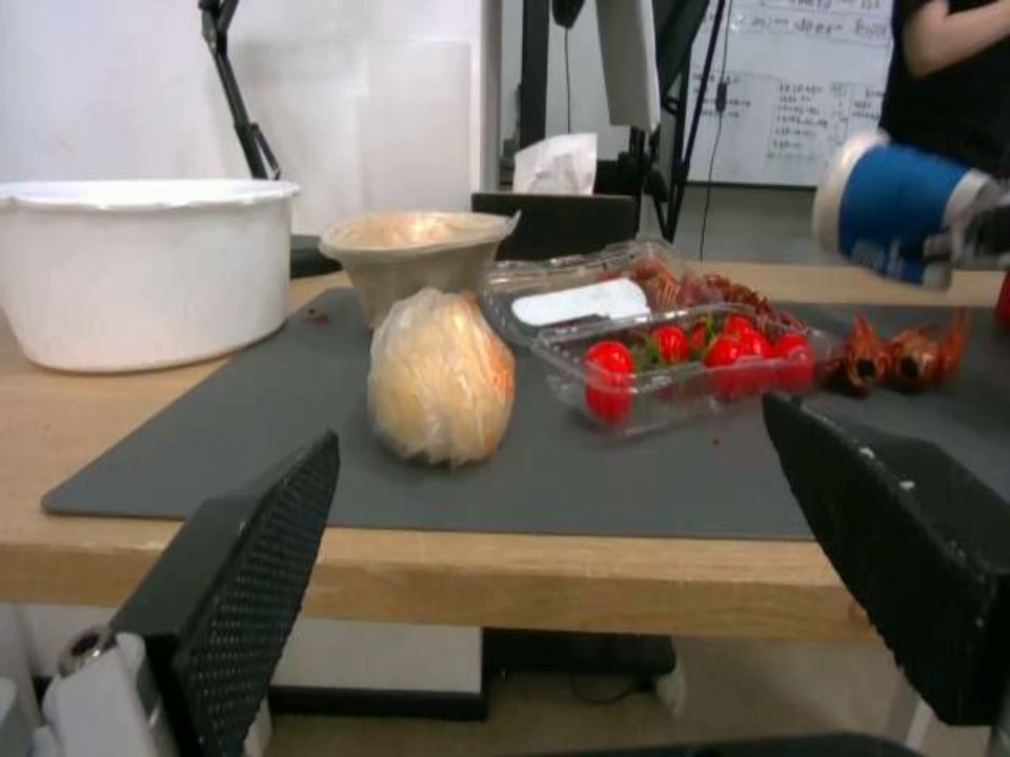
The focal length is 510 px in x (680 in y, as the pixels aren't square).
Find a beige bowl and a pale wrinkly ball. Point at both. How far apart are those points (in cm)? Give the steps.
Beige bowl: pixel (395, 253), depth ≈ 37.3 cm
Pale wrinkly ball: pixel (443, 369), depth ≈ 24.4 cm
Gap across the image ≈ 8.3 cm
Depth gap = 37.3 − 24.4 = 12.9 cm
Distance = √(gap across the image² + depth gap²) = √(8.3² + 12.9²) = 15.3 cm
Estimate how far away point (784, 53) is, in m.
2.301
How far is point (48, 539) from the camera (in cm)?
20.9
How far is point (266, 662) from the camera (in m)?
0.085
